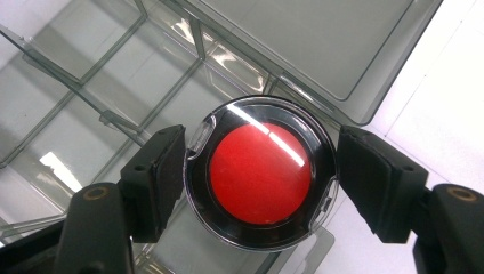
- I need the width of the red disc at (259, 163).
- 0.037 meters
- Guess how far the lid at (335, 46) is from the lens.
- 0.165 meters
